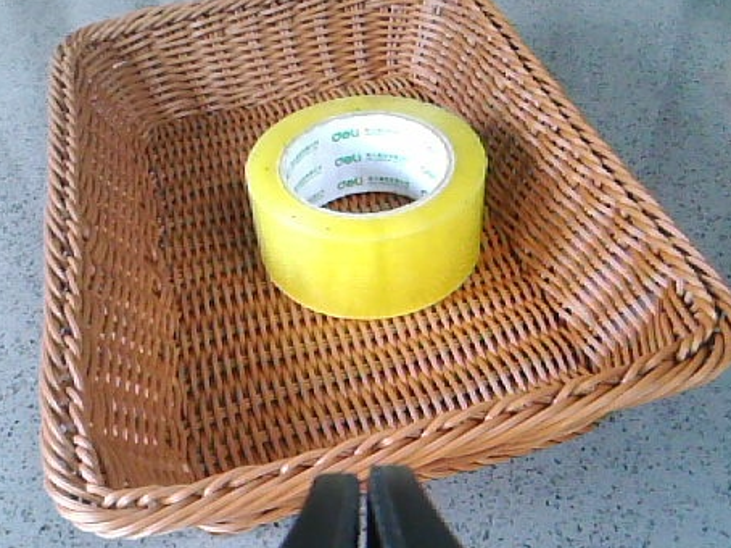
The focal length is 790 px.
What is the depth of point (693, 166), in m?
0.439
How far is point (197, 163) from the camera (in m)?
0.448
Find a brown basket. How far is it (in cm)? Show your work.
Pixel: (198, 395)
Edges: (46, 309), (615, 157)
Span in pixels = √((615 − 46)² + (309 − 157)²) = 589 px
Real span ≈ 23.9 cm
Depth = focal length × real span / span in pixels = 790 × 23.9 / 589 = 32.1 cm
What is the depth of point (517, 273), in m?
0.374
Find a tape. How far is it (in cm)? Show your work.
Pixel: (392, 261)
Edges: (251, 207), (482, 207)
Span in pixels = 482 − 251 = 231 px
Real span ≈ 10.2 cm
Depth = focal length × real span / span in pixels = 790 × 10.2 / 231 = 34.9 cm
